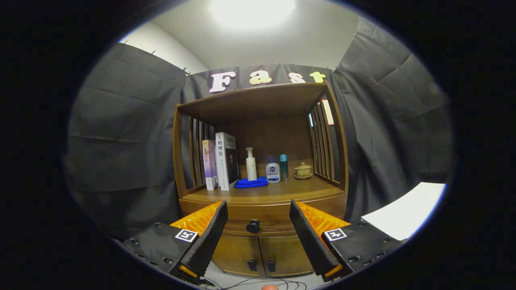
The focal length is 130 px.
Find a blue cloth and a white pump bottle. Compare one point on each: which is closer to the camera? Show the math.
Blue cloth: pixel (244, 183), depth ≈ 55.0 cm
White pump bottle: pixel (250, 160), depth ≈ 62.9 cm
Depths: 55.0 < 62.9
Closer to the camera: blue cloth
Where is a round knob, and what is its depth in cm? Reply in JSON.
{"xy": [253, 226], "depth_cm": 30.2}
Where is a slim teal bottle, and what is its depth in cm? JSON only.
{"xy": [284, 163], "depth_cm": 61.2}
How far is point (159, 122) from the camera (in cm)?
85.8
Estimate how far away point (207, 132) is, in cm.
65.0
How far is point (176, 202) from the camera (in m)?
0.784
